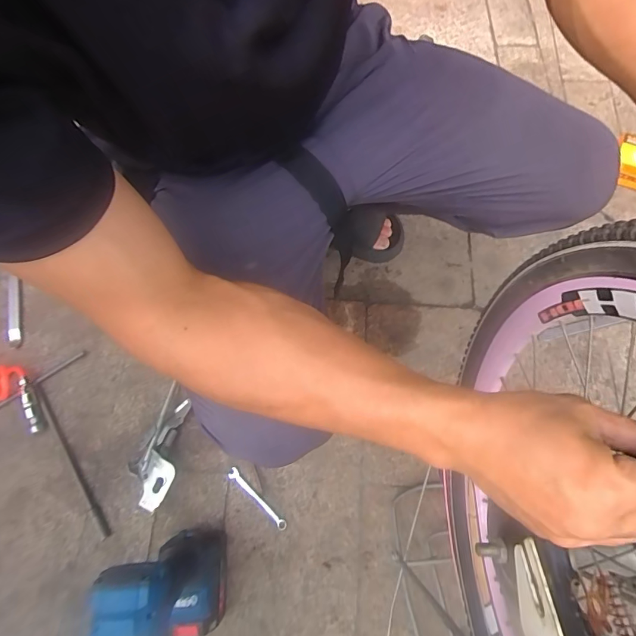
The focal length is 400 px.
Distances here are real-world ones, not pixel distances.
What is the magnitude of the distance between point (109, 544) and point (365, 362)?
0.51 meters

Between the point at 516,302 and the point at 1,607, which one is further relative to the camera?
the point at 1,607

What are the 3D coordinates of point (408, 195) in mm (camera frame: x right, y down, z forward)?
(99, -135, 440)

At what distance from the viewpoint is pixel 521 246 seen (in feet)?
2.37

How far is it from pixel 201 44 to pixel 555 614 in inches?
14.90

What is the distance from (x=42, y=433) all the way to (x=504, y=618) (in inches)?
25.23

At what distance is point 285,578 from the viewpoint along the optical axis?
1.789 feet

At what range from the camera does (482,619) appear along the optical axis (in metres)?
0.43

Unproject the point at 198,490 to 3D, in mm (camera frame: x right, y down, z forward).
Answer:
(-173, 250, 580)

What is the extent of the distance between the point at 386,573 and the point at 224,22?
62.7 cm

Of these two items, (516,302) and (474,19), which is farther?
(474,19)

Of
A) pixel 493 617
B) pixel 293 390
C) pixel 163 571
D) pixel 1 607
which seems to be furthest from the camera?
pixel 1 607

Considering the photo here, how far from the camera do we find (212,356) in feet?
0.82

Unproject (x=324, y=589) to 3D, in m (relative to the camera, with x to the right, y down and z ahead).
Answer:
(0.008, 0.366, 0.541)

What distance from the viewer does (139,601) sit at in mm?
336

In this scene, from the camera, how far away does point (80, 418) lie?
616 millimetres

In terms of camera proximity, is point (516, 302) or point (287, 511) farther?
point (287, 511)

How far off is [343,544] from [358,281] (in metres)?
0.41

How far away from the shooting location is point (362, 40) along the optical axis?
1.384 ft

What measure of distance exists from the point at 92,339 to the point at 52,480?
0.22m

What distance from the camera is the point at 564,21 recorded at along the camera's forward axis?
25.9 cm

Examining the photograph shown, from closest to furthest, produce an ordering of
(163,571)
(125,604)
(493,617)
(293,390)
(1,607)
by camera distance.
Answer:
(293,390) → (125,604) → (163,571) → (493,617) → (1,607)

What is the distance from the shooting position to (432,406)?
23.6cm
